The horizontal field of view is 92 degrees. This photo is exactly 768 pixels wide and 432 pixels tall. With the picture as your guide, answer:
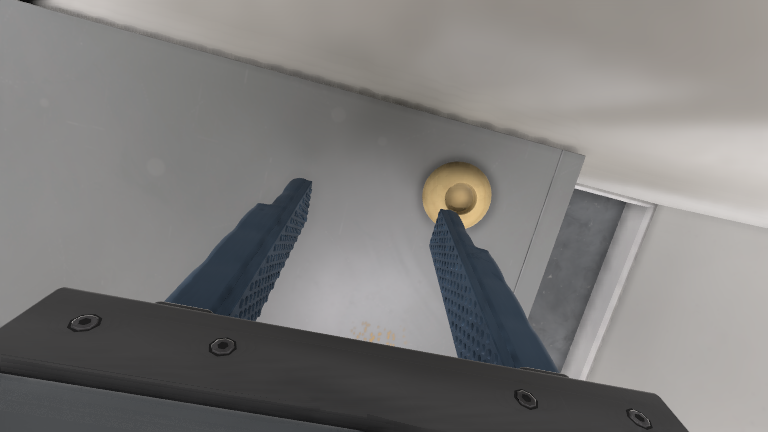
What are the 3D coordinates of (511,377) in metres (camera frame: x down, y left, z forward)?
(0.034, -0.027, 0.078)

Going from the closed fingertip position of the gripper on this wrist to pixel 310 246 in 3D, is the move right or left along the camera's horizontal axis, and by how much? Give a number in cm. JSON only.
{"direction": "left", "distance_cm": 4.8}

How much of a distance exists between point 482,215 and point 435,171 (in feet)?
0.150

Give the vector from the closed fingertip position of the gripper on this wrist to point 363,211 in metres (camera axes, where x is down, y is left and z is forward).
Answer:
(-0.002, 0.009, 0.062)

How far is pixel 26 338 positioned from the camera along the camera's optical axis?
2.38 inches

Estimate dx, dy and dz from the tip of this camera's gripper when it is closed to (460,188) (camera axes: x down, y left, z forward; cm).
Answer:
(-1.8, -6.0, 5.2)

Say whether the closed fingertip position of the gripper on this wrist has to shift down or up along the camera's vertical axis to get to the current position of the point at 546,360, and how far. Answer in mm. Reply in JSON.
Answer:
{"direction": "down", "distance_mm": 41}

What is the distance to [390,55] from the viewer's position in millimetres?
137

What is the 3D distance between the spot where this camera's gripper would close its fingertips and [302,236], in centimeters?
8.5

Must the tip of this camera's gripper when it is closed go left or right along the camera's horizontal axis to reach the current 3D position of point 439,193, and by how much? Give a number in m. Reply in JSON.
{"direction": "right", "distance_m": 0.044}

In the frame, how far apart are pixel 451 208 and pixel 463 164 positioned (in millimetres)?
32

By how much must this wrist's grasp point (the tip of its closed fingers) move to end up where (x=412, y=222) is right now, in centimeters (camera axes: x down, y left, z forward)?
(0.6, -2.7, 6.4)

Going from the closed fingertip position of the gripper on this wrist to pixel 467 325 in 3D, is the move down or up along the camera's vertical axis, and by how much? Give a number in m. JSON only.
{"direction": "down", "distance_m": 0.039}

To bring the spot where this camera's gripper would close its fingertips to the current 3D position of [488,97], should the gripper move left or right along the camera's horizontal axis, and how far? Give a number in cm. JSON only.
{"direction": "right", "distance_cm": 5.3}

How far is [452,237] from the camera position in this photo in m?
0.171

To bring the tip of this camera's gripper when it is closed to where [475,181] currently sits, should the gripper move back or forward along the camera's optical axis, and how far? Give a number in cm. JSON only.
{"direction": "forward", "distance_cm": 4.5}

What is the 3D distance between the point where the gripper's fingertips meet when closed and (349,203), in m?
0.064

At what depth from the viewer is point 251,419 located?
0.184 ft

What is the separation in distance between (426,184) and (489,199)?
0.046 m

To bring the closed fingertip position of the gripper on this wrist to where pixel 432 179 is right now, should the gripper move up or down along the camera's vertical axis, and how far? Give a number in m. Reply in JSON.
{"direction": "up", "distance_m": 0.024}
